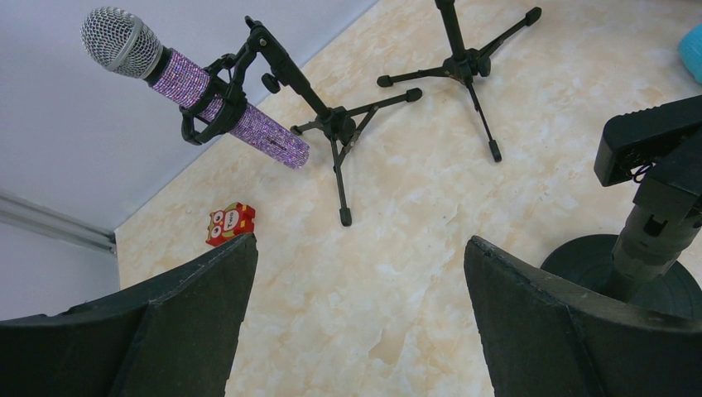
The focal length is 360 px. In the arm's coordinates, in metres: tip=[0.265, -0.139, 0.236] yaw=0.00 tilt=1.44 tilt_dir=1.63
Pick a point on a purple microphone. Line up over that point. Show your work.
Purple microphone: at (120, 41)
Going straight down, the gripper lands at: (465, 337)
Offset right in the image ≈ -0.181 m
Offset up in the image ≈ 0.189 m
Image right, in the arm's axes = (cos(yaw), sin(yaw)) = (cos(0.00), sin(0.00)) = (1.000, 0.000)
Image up, in the arm's axes = (-sin(yaw), cos(yaw)) = (0.000, 1.000)
Move = offset right × image right + offset up × image up = -0.181 × (1.000, 0.000) + 0.189 × (0.000, 1.000) = (-0.181, 0.189) m
Goal = tip + move = (0.265, -0.139) + (-0.181, 0.189) = (0.084, 0.050) m
Length of the move = √((-0.181)² + 0.189²) = 0.262 m
Lined up already (within 0.02 m)? 0.262 ≥ 0.02, so no
